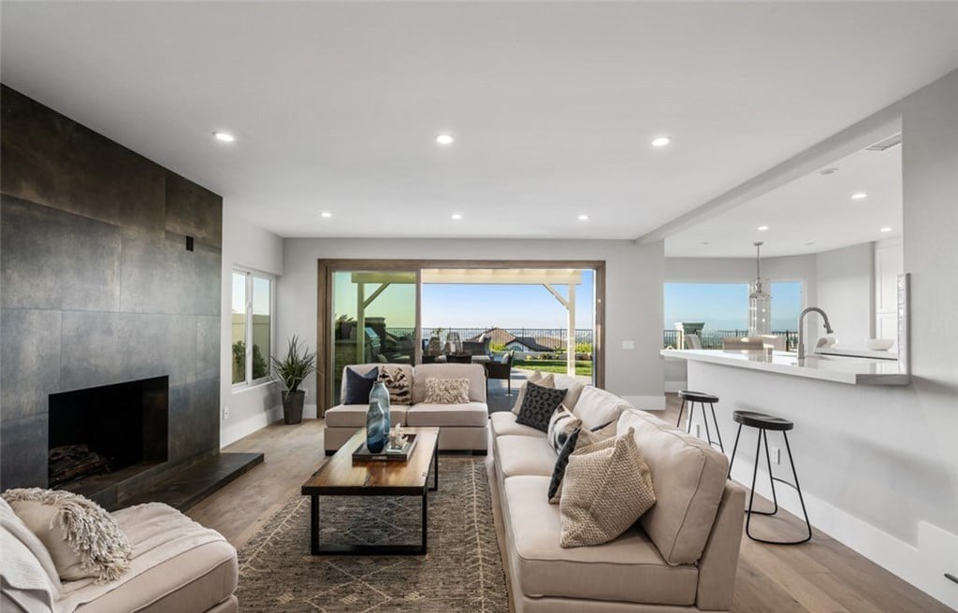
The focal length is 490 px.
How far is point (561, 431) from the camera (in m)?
3.214
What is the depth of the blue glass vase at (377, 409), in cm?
345.5
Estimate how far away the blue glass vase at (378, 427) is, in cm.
334.4
